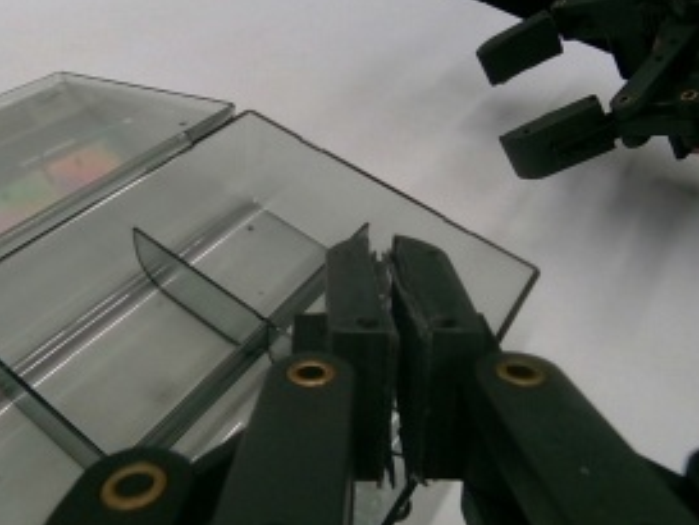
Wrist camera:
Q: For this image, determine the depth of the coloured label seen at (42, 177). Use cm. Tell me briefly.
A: About 22.7 centimeters from the camera.
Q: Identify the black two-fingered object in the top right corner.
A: It is a robot gripper.
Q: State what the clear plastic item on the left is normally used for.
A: storing and sorting small items
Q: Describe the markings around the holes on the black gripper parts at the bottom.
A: brass-coloured rings
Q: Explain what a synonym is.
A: A synonym is a word that means the same or nearly the same as another word.
